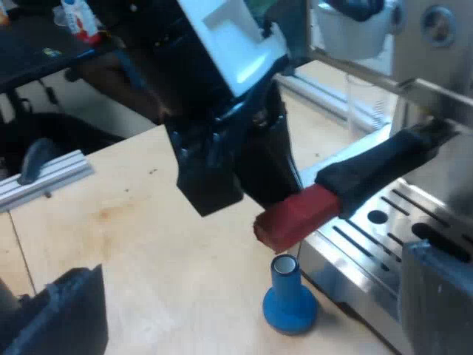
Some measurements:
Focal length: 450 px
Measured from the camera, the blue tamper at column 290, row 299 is forty centimetres away.
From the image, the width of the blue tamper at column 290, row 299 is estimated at five centimetres.
